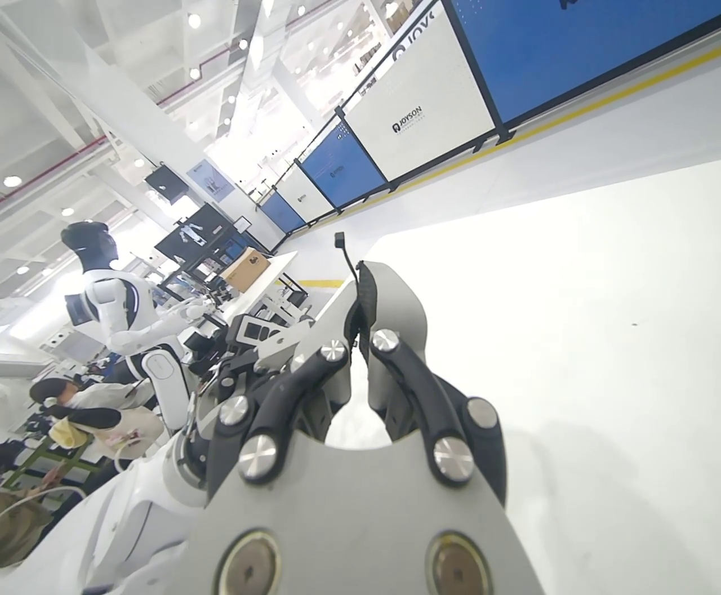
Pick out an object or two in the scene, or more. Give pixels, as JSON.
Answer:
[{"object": "zip tie", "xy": [347, 258]}]

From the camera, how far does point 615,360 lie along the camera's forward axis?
218mm

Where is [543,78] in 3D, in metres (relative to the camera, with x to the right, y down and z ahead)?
(1.175, -1.423, 1.775)

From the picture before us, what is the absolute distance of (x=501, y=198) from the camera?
1669 mm

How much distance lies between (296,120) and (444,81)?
12.779 feet

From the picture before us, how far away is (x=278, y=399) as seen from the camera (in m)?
0.07

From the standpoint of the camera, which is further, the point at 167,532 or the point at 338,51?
the point at 338,51

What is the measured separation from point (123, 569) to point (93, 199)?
19.221 ft

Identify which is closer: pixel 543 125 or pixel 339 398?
pixel 339 398

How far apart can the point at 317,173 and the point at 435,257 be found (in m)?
3.58

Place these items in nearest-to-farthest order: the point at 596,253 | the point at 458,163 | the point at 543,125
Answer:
the point at 596,253 → the point at 543,125 → the point at 458,163

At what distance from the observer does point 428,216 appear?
7.133 ft

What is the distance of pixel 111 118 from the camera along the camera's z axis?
2735mm

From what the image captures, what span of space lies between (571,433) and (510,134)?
2.58m

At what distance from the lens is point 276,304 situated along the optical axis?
1977 millimetres

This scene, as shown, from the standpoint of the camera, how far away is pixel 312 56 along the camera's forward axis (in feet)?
15.51

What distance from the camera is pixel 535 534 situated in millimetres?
181

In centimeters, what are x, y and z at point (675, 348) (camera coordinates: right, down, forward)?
(23.6, 5.5, 19.9)
